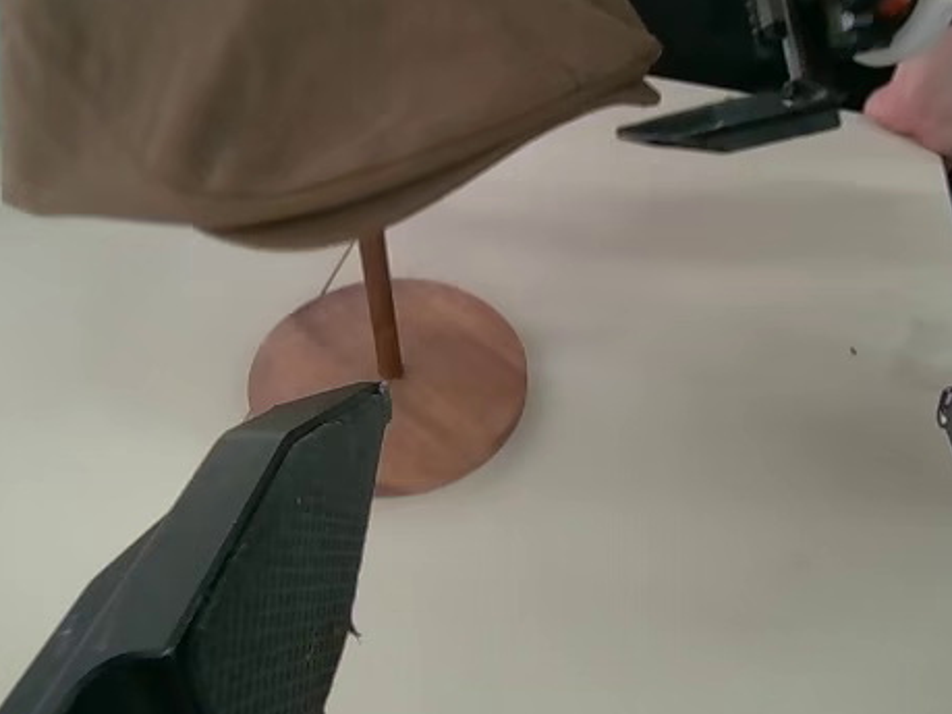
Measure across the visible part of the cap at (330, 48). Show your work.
True size ≈ 19.8 cm
Edge pixels: (1, 48), (660, 48)
Size in pixels = 660 - 1 = 659 px
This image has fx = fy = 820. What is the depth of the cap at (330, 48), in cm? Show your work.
Depth = focal length × true size / size in pixels = 820 × 19.8 / 659 = 24.6 cm
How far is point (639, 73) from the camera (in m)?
0.27
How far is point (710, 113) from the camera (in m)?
0.29
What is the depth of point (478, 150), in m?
0.25
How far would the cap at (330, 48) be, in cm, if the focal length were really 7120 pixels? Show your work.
Depth = focal length × true size / size in pixels = 7120 × 19.8 / 659 = 213.9 cm
